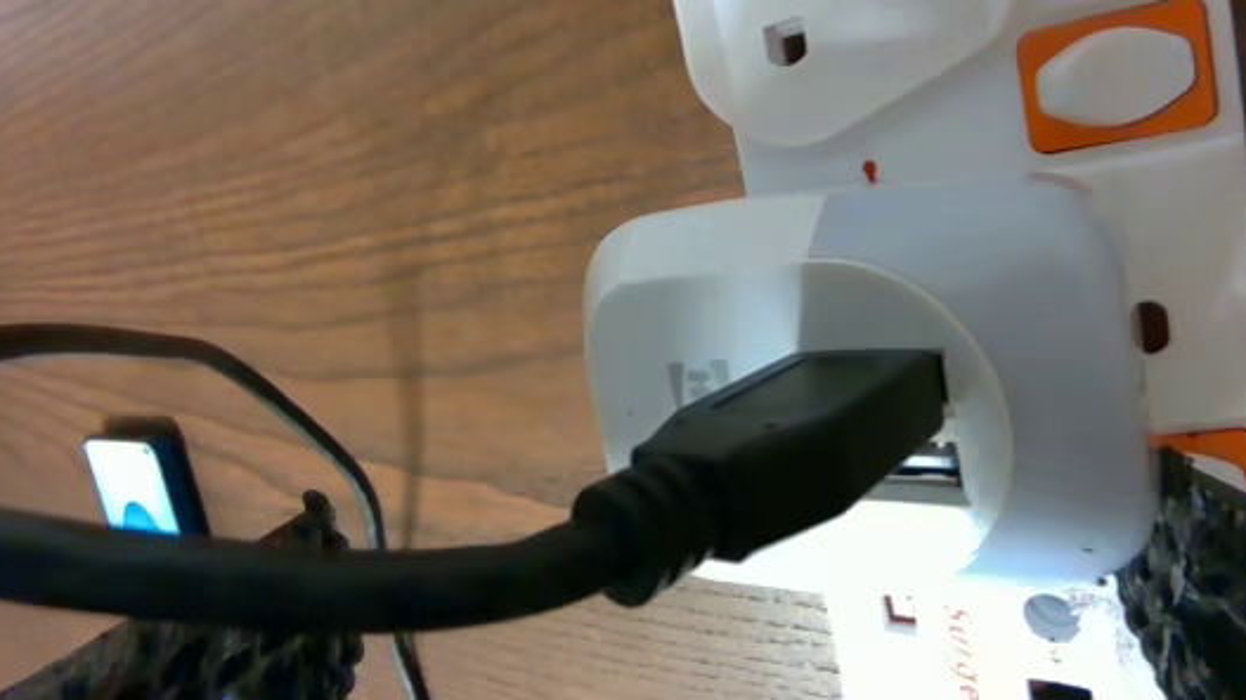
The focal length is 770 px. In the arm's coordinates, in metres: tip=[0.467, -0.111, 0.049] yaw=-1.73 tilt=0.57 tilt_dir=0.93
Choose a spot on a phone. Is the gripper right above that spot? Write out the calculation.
Phone: at (138, 452)
Spot straight below the gripper: (710, 547)
Gap right in the image ≈ -0.292 m
Gap up in the image ≈ -0.073 m, after correcting for the viewing angle (in raw pixels, the point is above the landing spot)
Image right, in the arm's axes = (cos(yaw), sin(yaw)) = (cos(-1.73), sin(-1.73)) = (-0.159, -0.987)
Image up, in the arm's axes = (-sin(yaw), cos(yaw)) = (0.987, -0.159)
Move = gap right × image right + gap up × image up = -0.292 × (-0.159, -0.987) + (-0.073) × (0.987, -0.159) = (-0.026, 0.300) m
Goal = tip + move = (0.467, -0.111) + (-0.026, 0.300) = (0.441, 0.189) m
Distance to move = √((-0.026)² + 0.300²) = 0.301 m
Lined up (within 0.02 m)? 0.301 ≥ 0.02, so no
